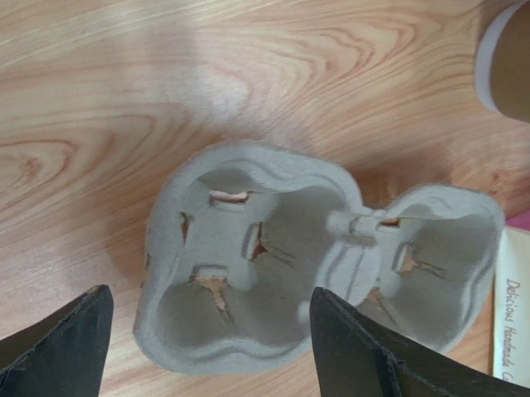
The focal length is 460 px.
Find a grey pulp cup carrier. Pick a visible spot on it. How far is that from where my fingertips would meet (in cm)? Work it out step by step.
Where the fingertips would meet: pixel (211, 302), depth ≈ 14.9 cm
Grey pulp cup carrier: pixel (265, 261), depth ≈ 24.1 cm
Ahead = object depth - fingertip depth = 24.1 - 14.9 = 9.2 cm
Right of the fingertips ≈ 2.8 cm
Down from the fingertips ≈ -1.0 cm
Straight-line distance = √(ahead² + right² + down²) = √(9.2² + 2.8² + (-1.0)²) = 9.7 cm
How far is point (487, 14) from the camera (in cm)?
25.3
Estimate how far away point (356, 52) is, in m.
0.23
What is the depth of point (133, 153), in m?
0.20
